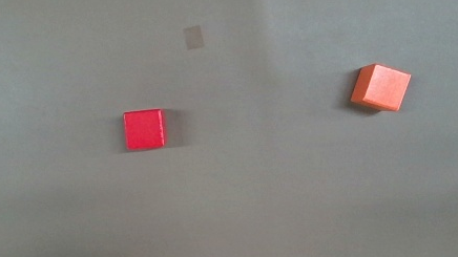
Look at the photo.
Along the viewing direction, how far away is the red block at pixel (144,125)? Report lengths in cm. Looks like 52.9 cm.
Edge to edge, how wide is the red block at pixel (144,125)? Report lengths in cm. Looks like 5.2 cm.
